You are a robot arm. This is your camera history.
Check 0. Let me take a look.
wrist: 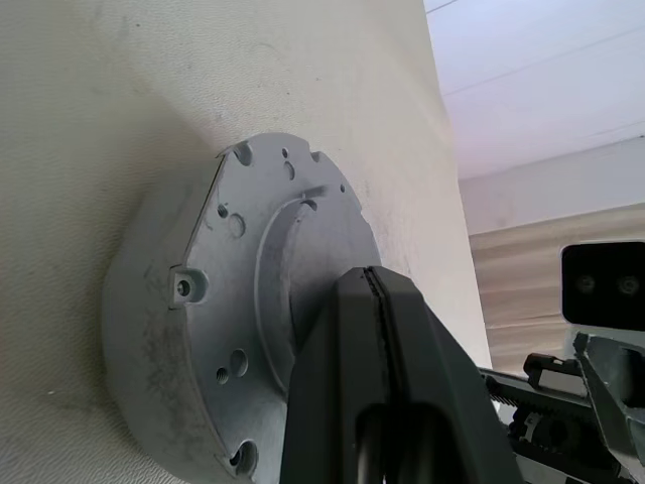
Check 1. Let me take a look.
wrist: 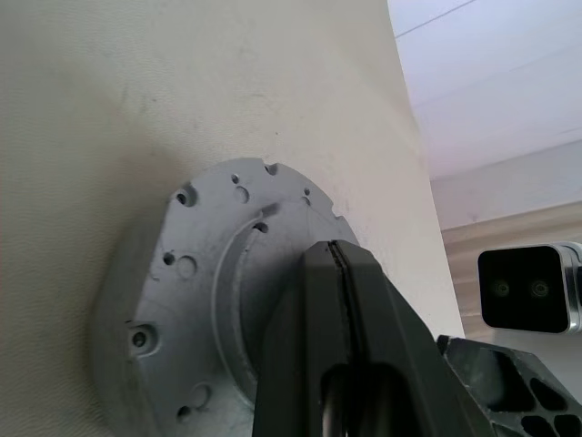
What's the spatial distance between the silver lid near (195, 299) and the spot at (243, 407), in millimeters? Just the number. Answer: 26
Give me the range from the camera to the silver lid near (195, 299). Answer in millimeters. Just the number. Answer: 79
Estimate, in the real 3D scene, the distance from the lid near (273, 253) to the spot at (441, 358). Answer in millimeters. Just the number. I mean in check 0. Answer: 43
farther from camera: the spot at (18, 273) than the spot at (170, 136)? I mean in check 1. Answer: Nope.
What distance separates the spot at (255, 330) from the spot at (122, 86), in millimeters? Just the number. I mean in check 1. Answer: 80
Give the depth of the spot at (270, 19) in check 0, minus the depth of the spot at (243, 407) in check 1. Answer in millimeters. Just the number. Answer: 90
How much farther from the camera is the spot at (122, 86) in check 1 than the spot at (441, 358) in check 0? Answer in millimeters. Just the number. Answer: 41
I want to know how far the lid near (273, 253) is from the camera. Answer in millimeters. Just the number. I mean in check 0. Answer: 90
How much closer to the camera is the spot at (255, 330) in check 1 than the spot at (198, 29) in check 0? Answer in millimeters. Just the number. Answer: 42
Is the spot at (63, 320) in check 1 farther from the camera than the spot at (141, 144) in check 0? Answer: Nope.
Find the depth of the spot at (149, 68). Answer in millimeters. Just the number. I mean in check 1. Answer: 115
